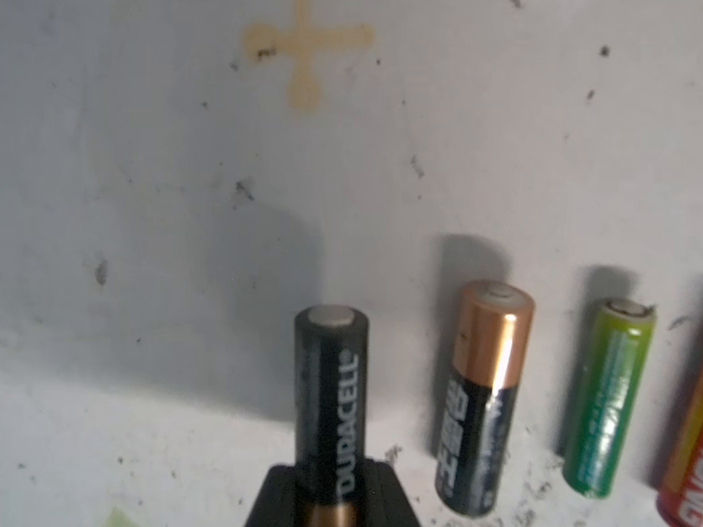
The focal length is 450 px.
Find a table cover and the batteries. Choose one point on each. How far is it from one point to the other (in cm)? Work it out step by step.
Table cover: pixel (50, 65), depth ≈ 8.7 cm
Batteries: pixel (484, 396), depth ≈ 9.0 cm
Gap across the image ≈ 10.5 cm
Depth gap = 9.0 − 8.7 = 0.3 cm
Total distance = √(gap across the image² + depth gap²) = √(10.5² + 0.3²) = 10.5 cm
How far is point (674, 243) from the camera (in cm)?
9.2
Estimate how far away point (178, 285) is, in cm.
9.9
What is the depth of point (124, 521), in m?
0.119
